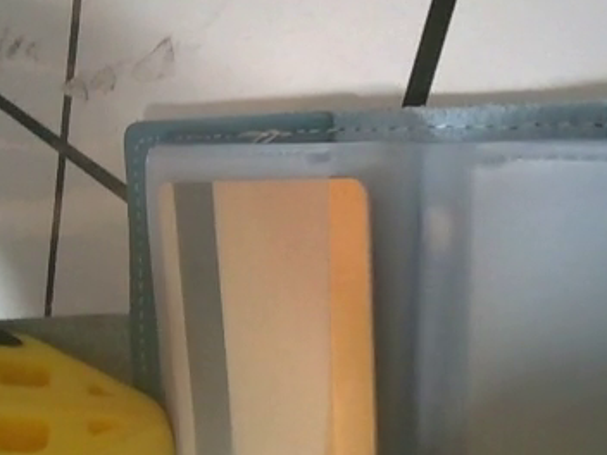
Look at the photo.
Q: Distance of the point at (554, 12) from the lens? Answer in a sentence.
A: Relative to the camera, the point at (554, 12) sits at a depth of 0.080 metres.
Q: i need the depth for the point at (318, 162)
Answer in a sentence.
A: From the lens, the point at (318, 162) is about 0.101 metres away.
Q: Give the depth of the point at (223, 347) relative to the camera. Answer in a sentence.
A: The point at (223, 347) sits 0.120 metres from the camera.
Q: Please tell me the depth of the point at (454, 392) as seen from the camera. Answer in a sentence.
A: The depth of the point at (454, 392) is 0.089 metres.
